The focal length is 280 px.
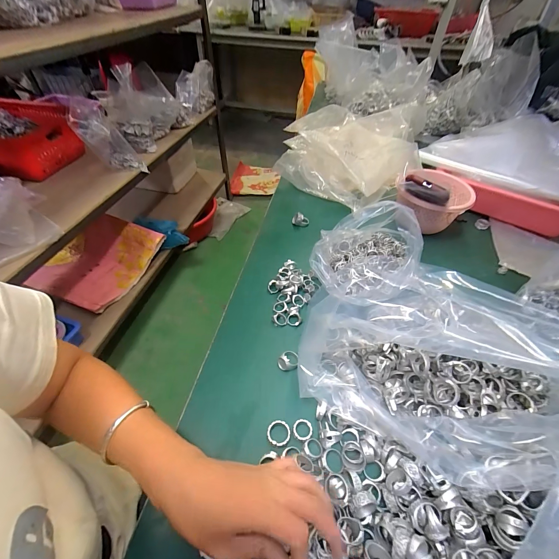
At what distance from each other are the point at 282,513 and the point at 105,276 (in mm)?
1167

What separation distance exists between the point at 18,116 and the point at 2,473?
132.8cm

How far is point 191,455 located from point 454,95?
111.5 cm

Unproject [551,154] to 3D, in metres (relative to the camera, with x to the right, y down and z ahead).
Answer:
(0.559, -0.257, 0.578)

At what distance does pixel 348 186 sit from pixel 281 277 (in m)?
0.33

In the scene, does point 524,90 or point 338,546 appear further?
point 524,90

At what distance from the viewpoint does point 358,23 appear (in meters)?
1.77

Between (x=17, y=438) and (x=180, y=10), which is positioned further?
(x=180, y=10)

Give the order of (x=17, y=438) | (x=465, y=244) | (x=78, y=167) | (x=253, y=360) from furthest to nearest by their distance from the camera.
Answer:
(x=78, y=167)
(x=465, y=244)
(x=253, y=360)
(x=17, y=438)

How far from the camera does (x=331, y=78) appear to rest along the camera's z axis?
106.8cm

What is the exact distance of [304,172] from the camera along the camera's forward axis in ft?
2.17

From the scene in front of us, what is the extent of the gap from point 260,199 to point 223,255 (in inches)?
22.07

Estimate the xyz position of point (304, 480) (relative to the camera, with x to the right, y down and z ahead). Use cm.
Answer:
(2.0, 16.8, 23.5)

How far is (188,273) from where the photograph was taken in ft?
4.78

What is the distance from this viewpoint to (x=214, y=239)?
5.324 feet

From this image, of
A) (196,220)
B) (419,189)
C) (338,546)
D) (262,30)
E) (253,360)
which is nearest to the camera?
(338,546)

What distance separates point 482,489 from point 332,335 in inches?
8.50

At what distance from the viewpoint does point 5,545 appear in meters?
0.15

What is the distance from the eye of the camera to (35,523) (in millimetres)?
168

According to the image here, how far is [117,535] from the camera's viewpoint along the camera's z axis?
0.31 meters

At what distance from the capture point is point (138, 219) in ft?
4.15

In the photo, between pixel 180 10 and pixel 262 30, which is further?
pixel 262 30

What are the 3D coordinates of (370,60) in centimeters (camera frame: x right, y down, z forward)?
(32.7, -78.3, 100.7)
